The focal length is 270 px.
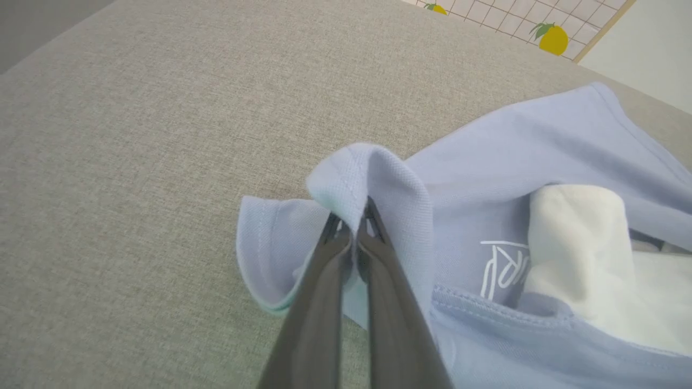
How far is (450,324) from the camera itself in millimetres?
126

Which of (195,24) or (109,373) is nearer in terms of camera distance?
(109,373)

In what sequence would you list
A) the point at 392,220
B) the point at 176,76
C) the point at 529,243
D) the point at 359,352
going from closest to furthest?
the point at 392,220 < the point at 359,352 < the point at 529,243 < the point at 176,76

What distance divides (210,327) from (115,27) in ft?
0.877

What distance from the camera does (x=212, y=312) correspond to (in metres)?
0.129

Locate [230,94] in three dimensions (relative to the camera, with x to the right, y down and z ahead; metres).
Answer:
(-0.084, -0.066, 0.191)

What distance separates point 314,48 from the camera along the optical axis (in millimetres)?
233

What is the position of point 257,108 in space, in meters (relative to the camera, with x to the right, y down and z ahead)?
(-0.063, -0.055, 0.188)

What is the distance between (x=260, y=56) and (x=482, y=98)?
0.196 m

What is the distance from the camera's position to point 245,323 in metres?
0.130

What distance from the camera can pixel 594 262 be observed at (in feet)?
0.405

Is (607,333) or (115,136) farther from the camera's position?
(115,136)

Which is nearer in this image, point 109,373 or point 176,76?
point 109,373

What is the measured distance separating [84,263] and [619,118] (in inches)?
17.60

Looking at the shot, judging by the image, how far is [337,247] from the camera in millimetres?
78

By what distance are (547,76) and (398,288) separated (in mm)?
336

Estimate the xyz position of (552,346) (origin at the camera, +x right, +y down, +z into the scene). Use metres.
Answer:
(0.098, 0.077, 0.119)

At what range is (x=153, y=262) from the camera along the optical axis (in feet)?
0.440

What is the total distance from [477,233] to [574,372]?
0.271 feet

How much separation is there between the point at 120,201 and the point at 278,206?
90 millimetres

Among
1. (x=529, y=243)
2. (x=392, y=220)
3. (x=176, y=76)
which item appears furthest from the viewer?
(x=176, y=76)

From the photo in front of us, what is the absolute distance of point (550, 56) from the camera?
1.069 feet

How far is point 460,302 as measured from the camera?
0.404 ft
